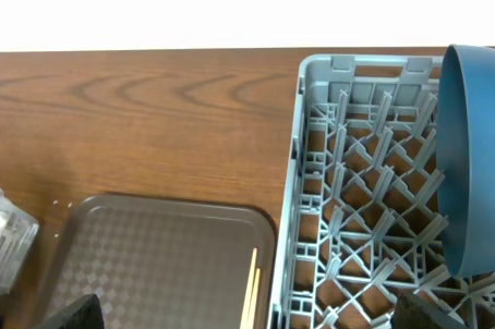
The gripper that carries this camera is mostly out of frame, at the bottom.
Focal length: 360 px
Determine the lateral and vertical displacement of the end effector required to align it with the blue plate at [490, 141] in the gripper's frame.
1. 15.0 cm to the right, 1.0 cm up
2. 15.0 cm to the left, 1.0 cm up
1
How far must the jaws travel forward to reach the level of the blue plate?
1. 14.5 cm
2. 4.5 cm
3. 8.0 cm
1
